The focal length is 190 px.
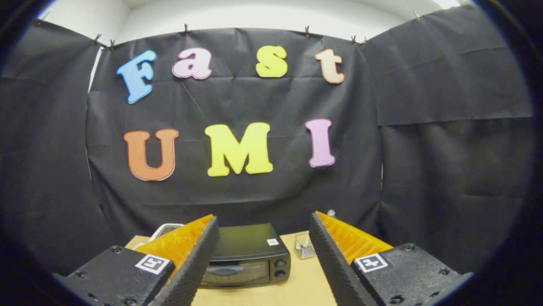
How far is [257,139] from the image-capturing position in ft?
3.409

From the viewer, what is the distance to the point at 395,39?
0.793 meters

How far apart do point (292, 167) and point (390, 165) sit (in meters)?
0.692

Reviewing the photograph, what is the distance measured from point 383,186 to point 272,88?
1.082m

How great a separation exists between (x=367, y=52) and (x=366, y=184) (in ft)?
3.809

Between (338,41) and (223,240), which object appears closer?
(223,240)

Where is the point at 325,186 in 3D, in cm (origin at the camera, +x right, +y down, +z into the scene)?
(34.5, 24.3, 112.2)

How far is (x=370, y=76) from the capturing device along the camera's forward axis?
3.802ft

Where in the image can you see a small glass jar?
(304, 247)

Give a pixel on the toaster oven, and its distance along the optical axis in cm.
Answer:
(245, 263), 44.5 cm

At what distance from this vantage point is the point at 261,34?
1.046 meters

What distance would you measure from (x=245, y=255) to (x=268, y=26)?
1.551 metres

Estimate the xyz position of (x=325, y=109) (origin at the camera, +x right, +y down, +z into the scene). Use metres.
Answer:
(0.344, -0.314, 1.110)

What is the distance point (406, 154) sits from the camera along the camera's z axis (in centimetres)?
93.6

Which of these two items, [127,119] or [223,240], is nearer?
[223,240]

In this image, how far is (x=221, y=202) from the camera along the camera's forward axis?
3.199 ft

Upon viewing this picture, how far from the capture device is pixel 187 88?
0.941 meters

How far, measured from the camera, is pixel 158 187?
2.892 feet

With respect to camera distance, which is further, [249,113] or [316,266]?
[249,113]
